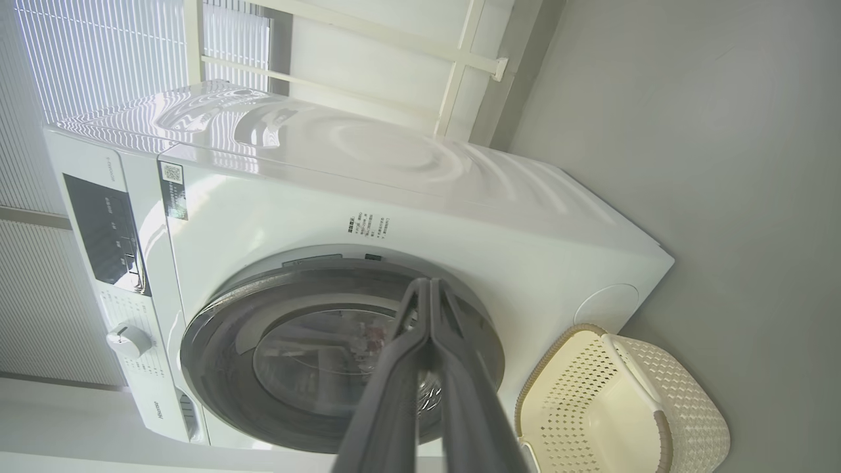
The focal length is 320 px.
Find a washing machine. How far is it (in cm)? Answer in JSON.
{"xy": [267, 207], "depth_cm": 37.3}
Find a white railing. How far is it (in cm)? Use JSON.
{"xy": [456, 53], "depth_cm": 113.3}
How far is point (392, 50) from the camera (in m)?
1.130
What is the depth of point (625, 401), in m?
0.551
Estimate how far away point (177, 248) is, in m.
0.388
